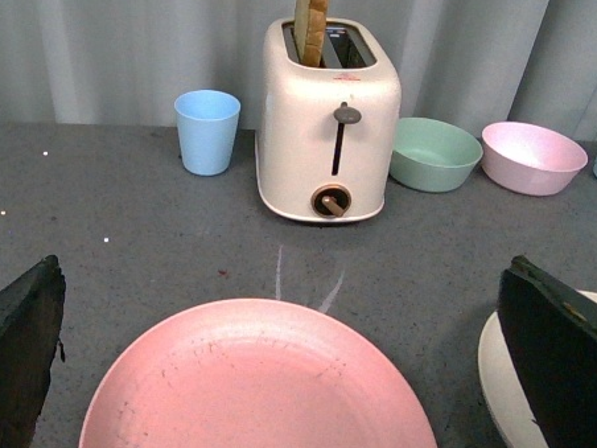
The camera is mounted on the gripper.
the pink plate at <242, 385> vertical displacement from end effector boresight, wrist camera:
down by 11 inches
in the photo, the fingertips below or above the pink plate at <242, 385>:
above
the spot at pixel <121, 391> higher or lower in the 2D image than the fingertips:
lower
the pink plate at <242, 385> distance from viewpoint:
16 inches
